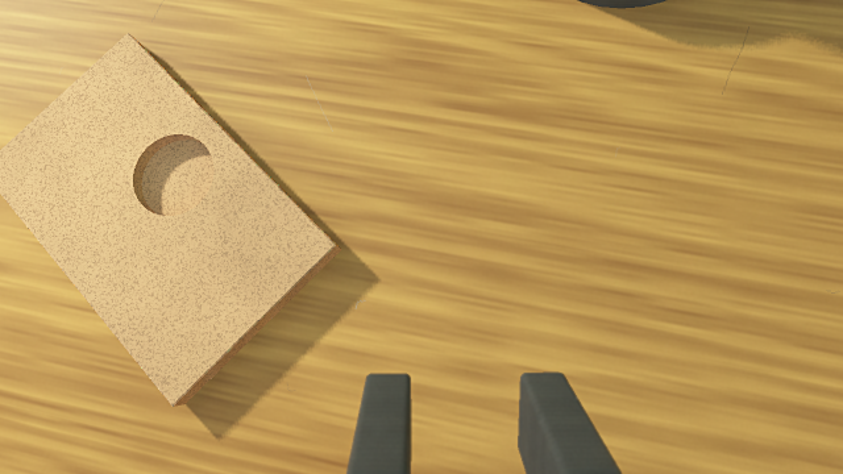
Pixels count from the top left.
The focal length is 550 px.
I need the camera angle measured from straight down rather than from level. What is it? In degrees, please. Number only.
13
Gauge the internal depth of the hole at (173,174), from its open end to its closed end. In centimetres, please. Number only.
0.6
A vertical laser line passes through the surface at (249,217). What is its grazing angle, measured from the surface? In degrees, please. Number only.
90
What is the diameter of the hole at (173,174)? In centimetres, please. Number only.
3.4
